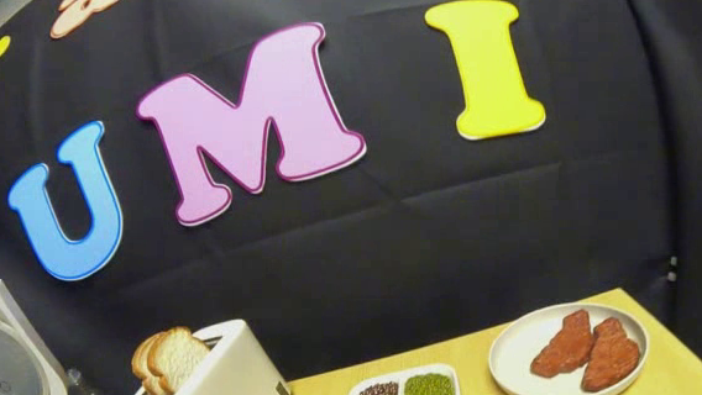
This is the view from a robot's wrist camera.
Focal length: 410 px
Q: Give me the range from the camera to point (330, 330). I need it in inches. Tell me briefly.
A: It's 27.2 in away.
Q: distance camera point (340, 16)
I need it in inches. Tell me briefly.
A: Looks like 25.2 in.
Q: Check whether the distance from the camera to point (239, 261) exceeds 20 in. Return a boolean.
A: True
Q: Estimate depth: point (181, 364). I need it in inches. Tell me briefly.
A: 17.1 in or so.
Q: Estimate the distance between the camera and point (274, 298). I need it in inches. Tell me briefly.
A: That's 27.3 in.
